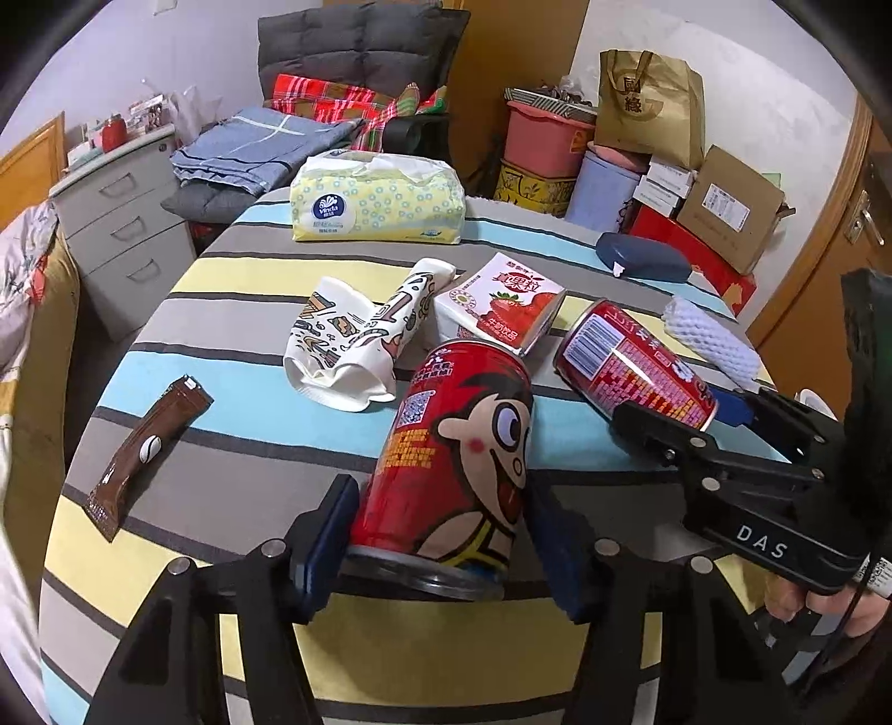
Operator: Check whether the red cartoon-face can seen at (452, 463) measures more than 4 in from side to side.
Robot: no
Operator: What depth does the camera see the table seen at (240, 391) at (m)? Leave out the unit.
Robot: 0.147
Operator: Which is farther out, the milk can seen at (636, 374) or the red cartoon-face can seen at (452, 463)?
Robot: milk can
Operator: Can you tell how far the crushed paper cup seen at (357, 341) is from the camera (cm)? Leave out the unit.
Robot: 12.7
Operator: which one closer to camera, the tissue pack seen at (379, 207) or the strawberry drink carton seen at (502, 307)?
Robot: strawberry drink carton
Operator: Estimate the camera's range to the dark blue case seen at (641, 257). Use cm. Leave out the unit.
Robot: 28.6
